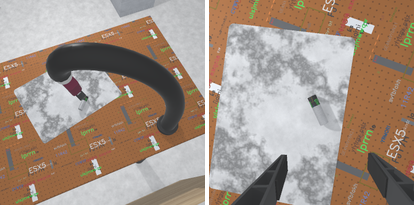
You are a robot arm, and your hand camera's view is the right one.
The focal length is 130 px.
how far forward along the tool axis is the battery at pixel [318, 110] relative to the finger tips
18.3 cm
